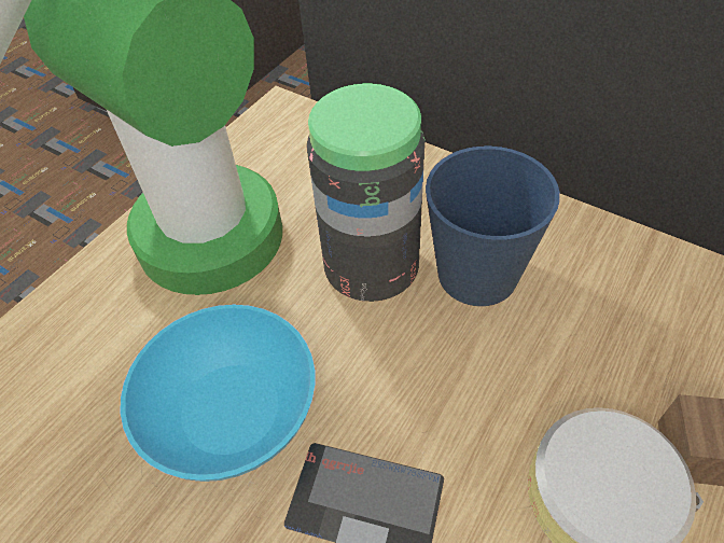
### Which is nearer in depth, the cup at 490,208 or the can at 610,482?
The can.

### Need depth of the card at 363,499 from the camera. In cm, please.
36.9 centimetres.

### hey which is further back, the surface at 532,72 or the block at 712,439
The surface at 532,72.

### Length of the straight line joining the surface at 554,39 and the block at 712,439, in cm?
32.5 centimetres.

